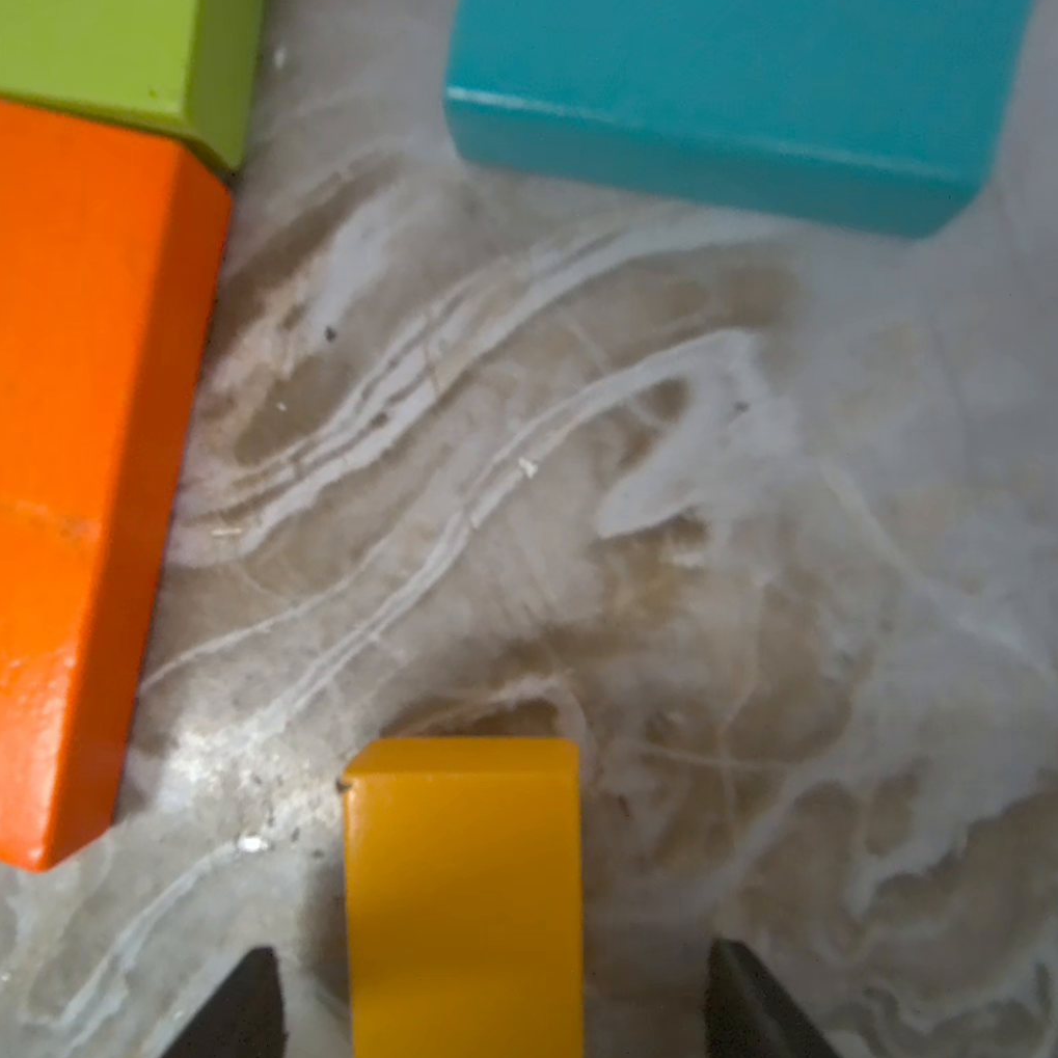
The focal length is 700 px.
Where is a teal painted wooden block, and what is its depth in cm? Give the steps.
Location: (724, 87)
Opposite edges: (444, 102), (1006, 102)
Apparent size = 1006 - 444 = 562 px
Actual size: about 5.9 cm
Distance from the camera = focal length * actual size / apparent size = 700 * 5.9 / 562 = 7.3 cm
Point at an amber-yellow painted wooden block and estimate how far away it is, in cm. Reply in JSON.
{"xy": [463, 831], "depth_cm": 8.1}
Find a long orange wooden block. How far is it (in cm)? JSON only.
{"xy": [47, 473], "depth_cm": 8.7}
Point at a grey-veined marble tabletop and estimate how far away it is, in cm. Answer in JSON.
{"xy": [919, 616], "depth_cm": 9.0}
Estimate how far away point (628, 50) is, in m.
0.076
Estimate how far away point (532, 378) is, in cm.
9.4
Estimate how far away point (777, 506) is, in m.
0.092
